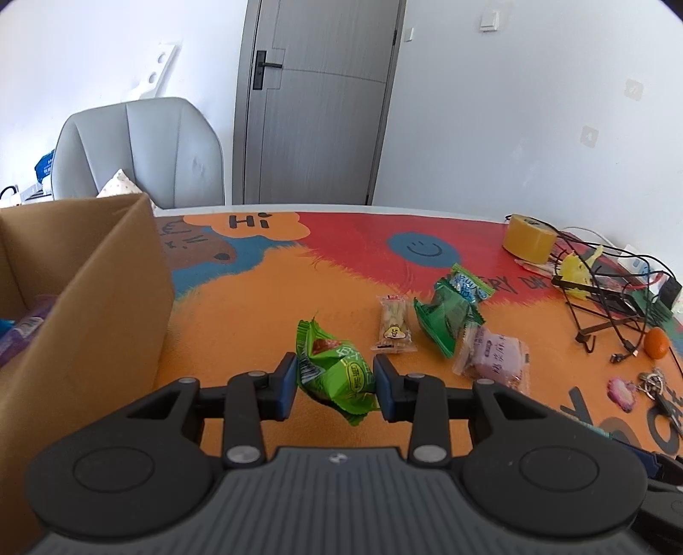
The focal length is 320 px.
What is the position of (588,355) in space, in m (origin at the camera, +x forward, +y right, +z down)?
(0.244, 0.256, 0.071)

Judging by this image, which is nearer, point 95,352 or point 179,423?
point 179,423

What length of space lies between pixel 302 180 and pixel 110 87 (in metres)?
1.309

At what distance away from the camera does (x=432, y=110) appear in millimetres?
1235

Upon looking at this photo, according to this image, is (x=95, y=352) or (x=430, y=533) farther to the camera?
(x=95, y=352)

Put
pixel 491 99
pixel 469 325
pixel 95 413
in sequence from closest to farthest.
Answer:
pixel 95 413 < pixel 469 325 < pixel 491 99

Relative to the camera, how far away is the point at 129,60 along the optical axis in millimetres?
1094

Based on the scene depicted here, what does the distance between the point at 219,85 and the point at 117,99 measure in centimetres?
59.8

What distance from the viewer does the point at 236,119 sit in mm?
1495

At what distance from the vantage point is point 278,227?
0.378 meters

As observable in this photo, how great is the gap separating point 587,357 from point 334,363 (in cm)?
27.6

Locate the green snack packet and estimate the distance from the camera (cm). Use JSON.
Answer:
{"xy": [337, 374], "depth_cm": 13.2}

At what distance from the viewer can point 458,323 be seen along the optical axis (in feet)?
0.740

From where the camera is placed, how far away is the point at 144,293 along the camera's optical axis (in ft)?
0.478

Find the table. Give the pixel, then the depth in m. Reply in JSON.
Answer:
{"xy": [255, 308], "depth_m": 0.249}

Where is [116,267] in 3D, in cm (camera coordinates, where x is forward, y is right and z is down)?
(11.5, -9.7, -0.8)

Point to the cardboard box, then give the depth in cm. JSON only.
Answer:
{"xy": [91, 299], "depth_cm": 9.4}

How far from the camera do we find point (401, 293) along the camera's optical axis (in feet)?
0.962

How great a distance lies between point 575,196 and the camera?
2.081ft

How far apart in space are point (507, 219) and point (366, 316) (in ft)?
1.529
